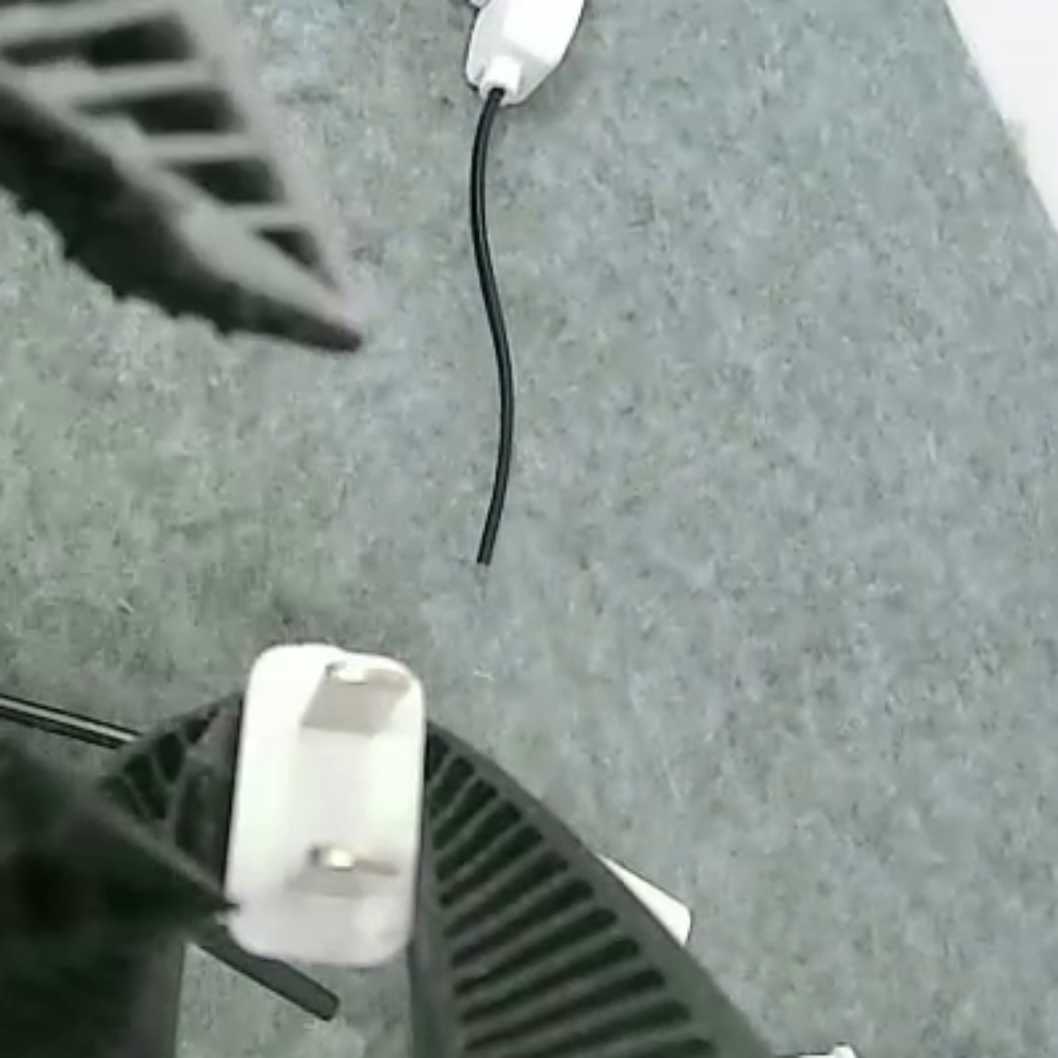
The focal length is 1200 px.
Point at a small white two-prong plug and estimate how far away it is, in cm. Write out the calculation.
Position in the image: (326, 838)
Edge pixels: (232, 797), (420, 814)
Size in pixels = √((420 - 232)² + (814 - 797)²) = 189 px
Physical size ≈ 1.6 cm
Distance from the camera = focal length × physical size / size in pixels = 1200 × 1.6 / 189 = 10.2 cm
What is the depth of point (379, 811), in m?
0.10
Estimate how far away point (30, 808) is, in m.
0.07
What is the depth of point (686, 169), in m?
0.37
